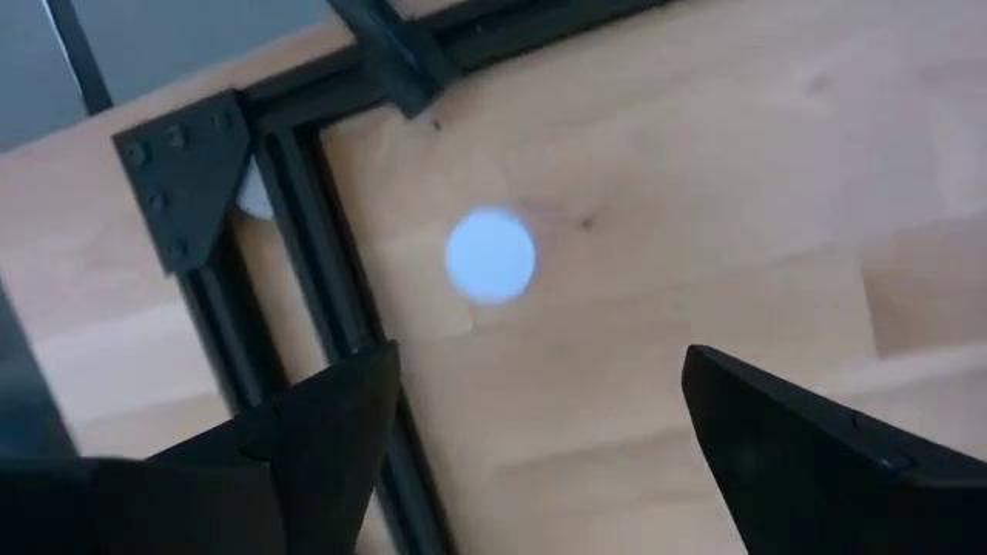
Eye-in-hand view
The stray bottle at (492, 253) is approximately 2.6 cm in width.
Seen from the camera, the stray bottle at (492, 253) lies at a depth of 14.0 cm.
